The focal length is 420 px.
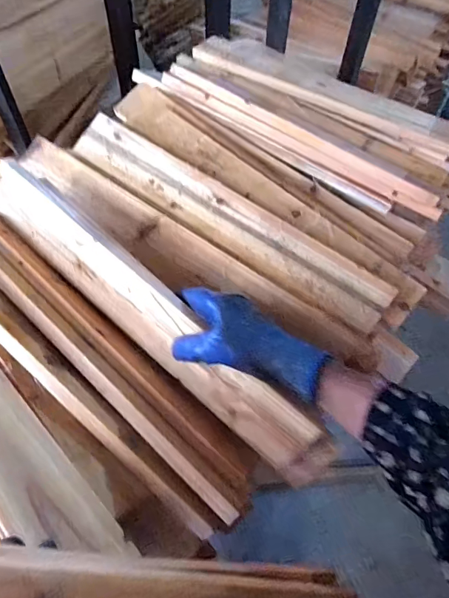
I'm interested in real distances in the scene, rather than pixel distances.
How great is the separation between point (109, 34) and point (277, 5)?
1.699 ft

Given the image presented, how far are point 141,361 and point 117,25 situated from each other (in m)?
0.992

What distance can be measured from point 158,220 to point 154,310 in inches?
6.04

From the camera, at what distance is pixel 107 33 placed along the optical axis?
107.9cm

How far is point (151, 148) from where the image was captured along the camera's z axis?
2.017 feet

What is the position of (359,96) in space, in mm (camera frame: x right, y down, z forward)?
(232, -348, 732)

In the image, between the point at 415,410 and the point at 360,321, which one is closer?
the point at 415,410

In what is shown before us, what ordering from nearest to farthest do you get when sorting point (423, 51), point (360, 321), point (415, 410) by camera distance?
point (415, 410), point (360, 321), point (423, 51)

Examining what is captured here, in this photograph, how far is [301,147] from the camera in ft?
2.161

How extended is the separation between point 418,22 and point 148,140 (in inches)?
44.42

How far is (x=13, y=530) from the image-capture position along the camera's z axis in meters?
0.345

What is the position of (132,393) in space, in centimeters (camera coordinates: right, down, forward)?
(-10.2, 10.5, 46.4)

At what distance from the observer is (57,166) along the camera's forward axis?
610mm

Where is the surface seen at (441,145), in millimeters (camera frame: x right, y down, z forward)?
(344, -242, 676)

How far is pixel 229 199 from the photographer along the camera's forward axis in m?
0.573

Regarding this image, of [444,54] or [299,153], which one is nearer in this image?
[299,153]

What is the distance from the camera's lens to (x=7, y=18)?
86.5cm

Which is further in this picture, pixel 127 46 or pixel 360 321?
pixel 127 46

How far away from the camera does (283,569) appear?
339 mm

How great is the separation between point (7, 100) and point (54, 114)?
0.161 m

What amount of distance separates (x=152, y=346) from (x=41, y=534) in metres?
0.215

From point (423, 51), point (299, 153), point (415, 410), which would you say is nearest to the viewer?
point (415, 410)

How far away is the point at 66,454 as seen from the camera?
0.406 metres
